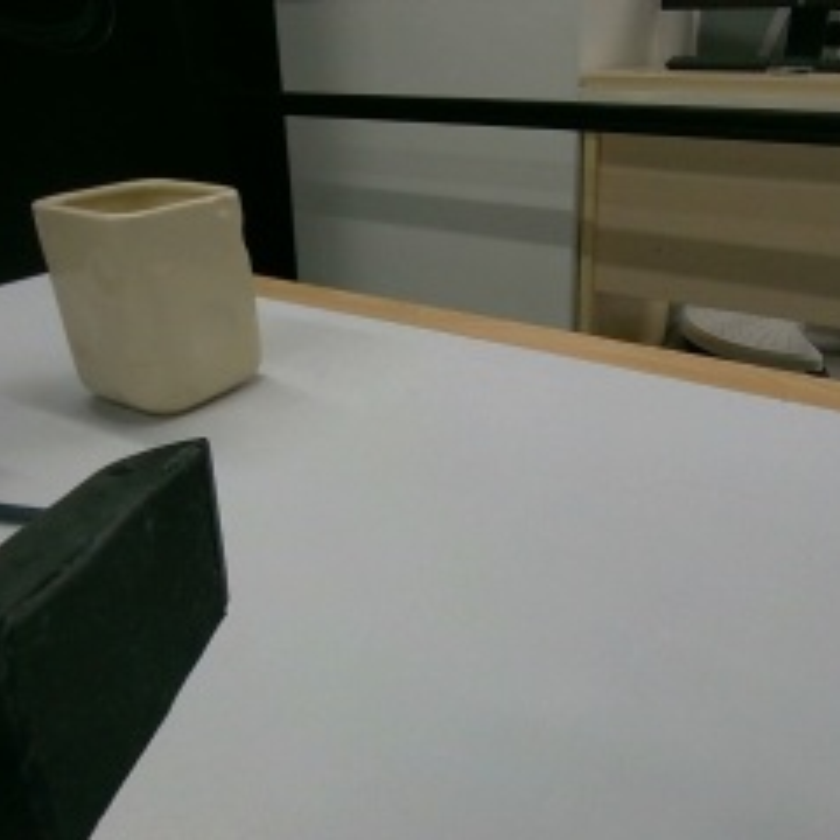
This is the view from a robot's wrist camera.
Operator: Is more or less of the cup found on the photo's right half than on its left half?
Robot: less
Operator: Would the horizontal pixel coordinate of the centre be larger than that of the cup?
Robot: yes
